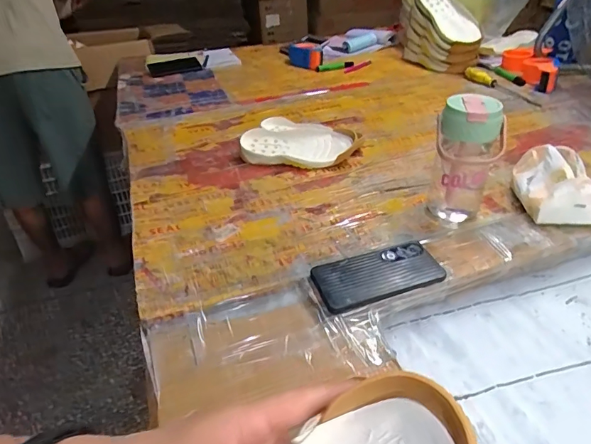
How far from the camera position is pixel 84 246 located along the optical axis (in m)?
1.80

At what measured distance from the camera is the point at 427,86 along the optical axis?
1.23m

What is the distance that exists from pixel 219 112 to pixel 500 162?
2.187 feet

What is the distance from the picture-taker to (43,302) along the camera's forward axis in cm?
158.4

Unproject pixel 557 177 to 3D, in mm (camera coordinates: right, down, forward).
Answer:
(388, -66, 645)

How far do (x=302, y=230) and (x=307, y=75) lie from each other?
0.85 metres

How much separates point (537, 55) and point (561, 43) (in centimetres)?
11.7

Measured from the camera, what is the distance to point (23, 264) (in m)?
1.79

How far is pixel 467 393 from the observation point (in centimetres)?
49.8

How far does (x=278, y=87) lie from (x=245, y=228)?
2.504 feet

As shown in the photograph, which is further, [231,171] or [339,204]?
[231,171]

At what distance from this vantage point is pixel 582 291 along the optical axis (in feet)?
2.09

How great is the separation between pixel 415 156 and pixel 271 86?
60.8 cm

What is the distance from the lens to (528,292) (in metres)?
0.64

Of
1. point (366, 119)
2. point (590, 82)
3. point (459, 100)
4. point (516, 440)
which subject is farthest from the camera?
point (590, 82)

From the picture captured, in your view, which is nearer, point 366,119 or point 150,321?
point 150,321

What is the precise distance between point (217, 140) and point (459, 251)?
0.60 m

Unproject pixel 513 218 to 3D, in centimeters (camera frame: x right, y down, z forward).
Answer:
(34.6, -0.5, 69.5)

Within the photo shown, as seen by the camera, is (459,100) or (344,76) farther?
(344,76)

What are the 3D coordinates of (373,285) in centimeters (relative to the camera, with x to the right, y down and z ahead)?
(10.1, 8.2, 56.6)

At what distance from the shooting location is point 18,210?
1483mm

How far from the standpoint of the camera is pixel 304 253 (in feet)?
2.12

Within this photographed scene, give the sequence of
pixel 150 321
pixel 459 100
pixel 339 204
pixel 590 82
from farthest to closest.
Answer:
pixel 590 82
pixel 339 204
pixel 459 100
pixel 150 321
